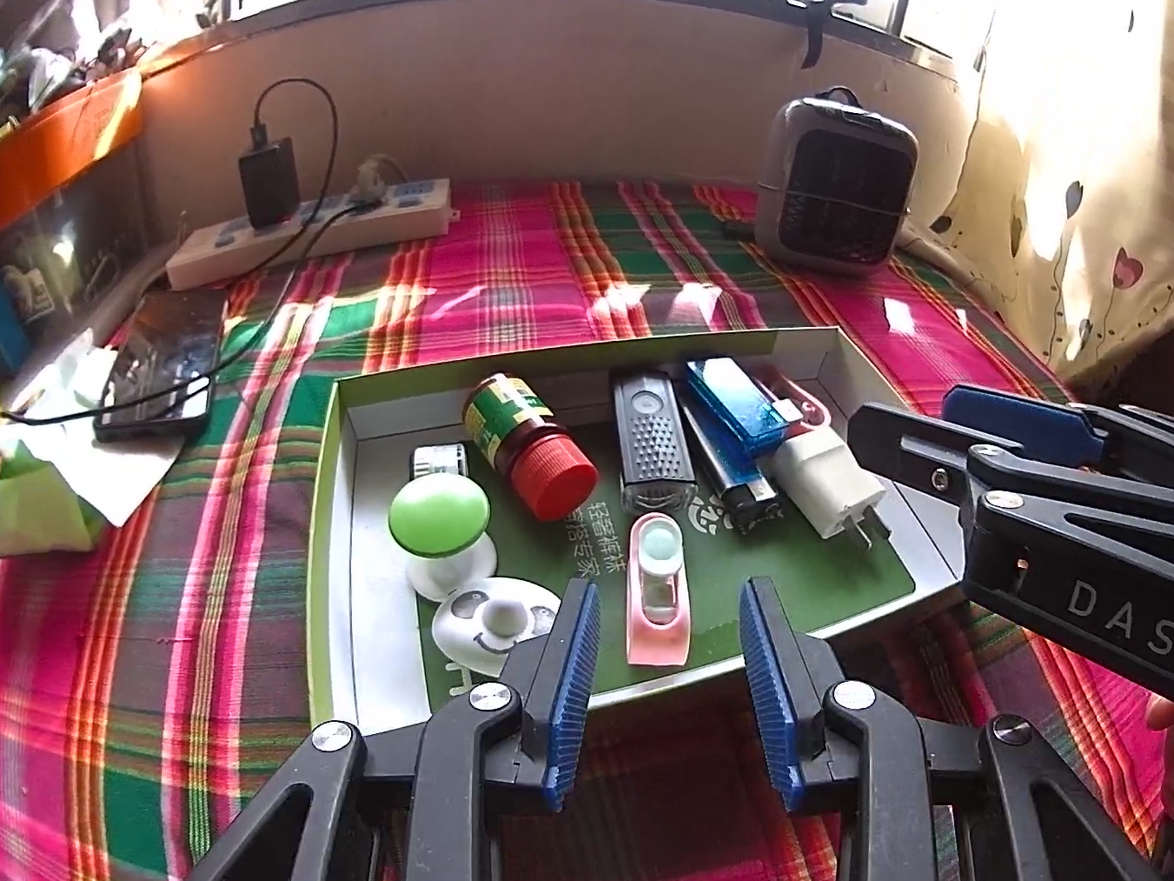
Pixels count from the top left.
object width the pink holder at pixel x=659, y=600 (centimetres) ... 1.9
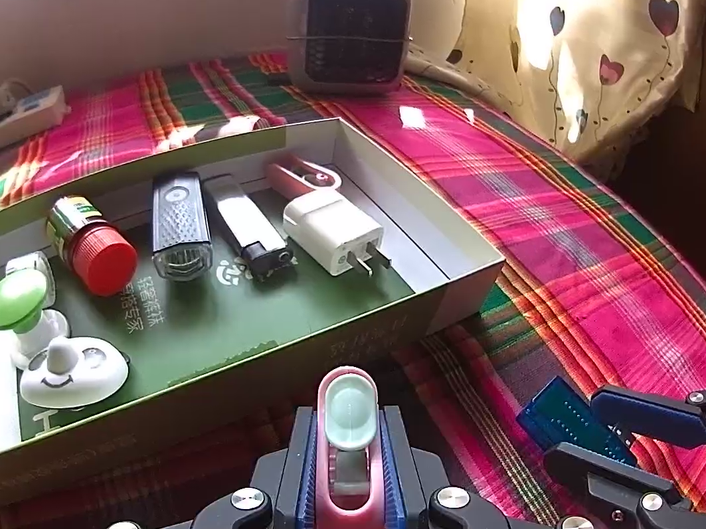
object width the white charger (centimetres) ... 4.8
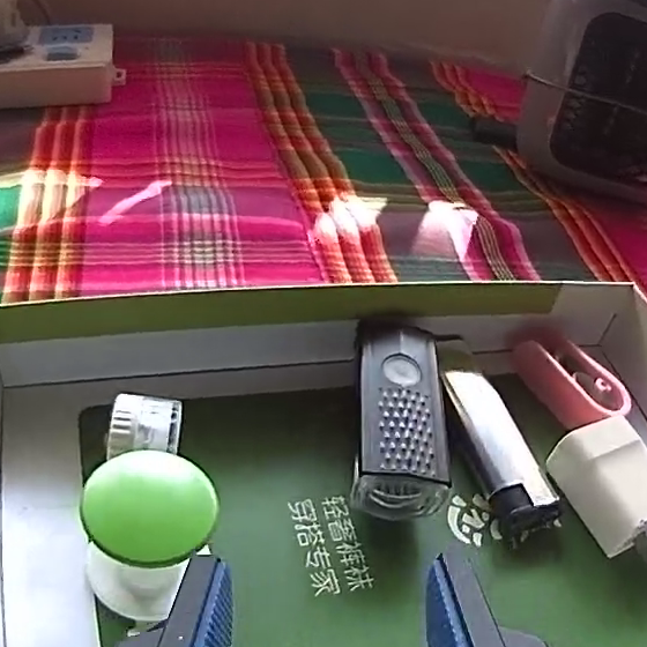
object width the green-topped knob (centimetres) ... 3.3
